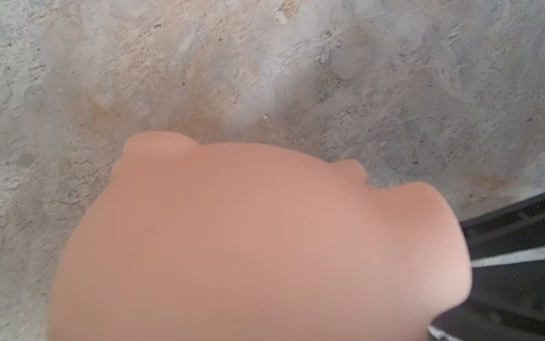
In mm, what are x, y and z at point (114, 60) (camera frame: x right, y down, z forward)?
(-56, -36, 141)

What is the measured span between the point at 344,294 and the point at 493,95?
0.15m

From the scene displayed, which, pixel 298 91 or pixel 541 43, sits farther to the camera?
pixel 541 43

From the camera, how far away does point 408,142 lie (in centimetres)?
18.6

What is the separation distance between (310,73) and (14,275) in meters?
0.13

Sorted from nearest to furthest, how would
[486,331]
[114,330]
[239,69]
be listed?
[114,330] → [486,331] → [239,69]

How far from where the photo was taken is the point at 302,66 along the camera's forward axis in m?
0.16

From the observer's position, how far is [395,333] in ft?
0.29

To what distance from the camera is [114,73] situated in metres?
0.14

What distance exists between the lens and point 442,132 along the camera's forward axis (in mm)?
190

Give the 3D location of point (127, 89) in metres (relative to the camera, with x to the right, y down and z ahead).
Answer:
(-0.052, -0.027, 0.145)

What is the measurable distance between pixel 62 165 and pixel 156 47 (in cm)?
5.1

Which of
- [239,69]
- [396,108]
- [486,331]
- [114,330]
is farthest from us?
[396,108]

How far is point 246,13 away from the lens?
150mm

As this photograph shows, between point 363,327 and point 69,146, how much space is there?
0.365 ft

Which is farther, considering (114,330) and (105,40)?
(105,40)

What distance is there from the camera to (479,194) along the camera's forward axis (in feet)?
0.67

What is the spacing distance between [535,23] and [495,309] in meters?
0.13

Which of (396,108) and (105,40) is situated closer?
(105,40)

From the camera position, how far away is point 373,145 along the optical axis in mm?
181

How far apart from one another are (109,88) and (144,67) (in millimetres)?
14

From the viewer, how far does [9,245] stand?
0.15 metres

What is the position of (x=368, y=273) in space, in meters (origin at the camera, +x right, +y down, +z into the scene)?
(0.019, 0.019, 0.090)
